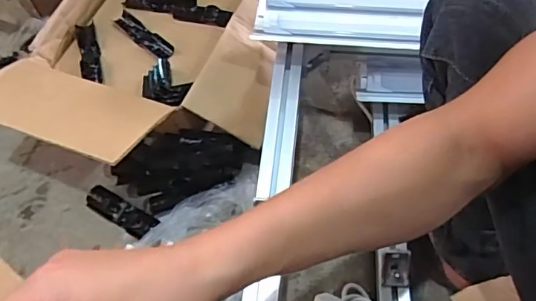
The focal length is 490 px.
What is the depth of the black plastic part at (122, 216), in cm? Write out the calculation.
Edges: (88, 193), (149, 231)
True span ≈ 11.0 cm
Span in the image = √((149 - 88)² + (231 - 193)²) = 72 px
Distance from the camera = focal length · true span / span in the image = 490 · 11.0 / 72 = 74.9 cm
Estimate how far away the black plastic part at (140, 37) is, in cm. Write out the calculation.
Edges: (119, 17), (170, 57)
True span ≈ 11.0 cm
Span in the image = √((170 - 119)² + (57 - 17)²) = 65 px
Distance from the camera = focal length · true span / span in the image = 490 · 11.0 / 65 = 82.9 cm
